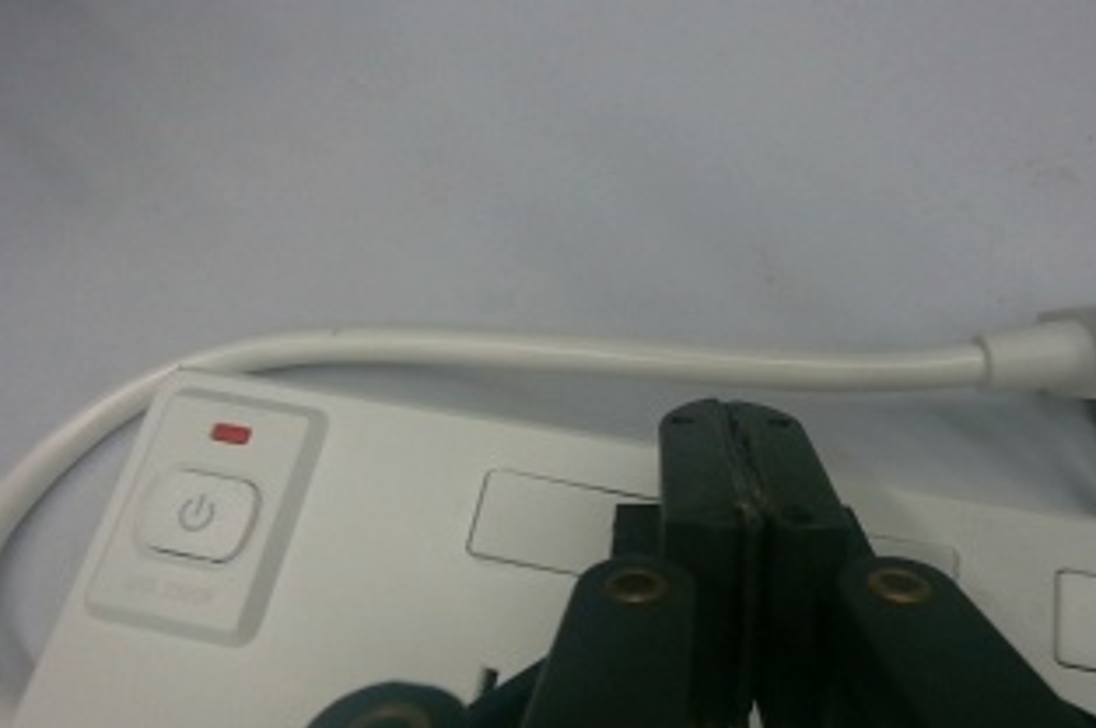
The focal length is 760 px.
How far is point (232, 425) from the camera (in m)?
0.125
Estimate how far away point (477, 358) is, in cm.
14.1
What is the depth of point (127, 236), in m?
0.171
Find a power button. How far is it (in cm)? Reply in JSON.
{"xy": [197, 519], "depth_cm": 11.9}
